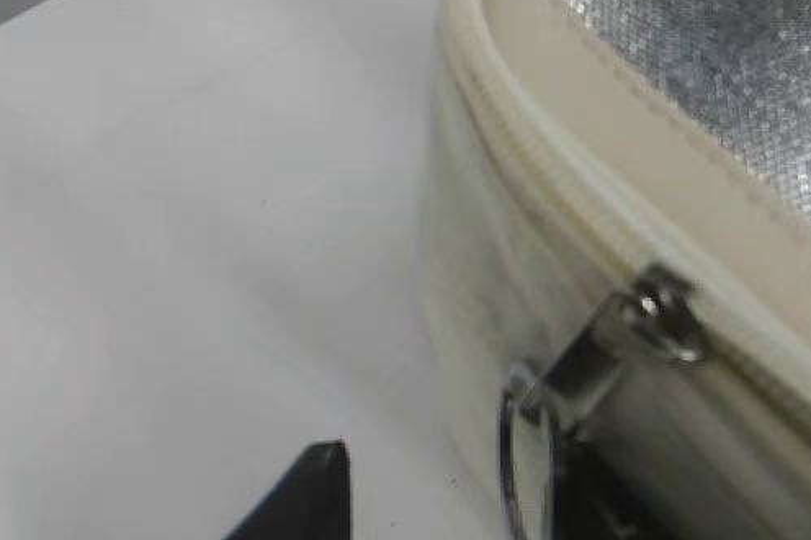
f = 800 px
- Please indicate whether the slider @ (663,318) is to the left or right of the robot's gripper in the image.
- Right
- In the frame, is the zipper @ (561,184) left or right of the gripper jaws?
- Right
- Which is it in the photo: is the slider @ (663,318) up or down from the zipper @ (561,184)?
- Down
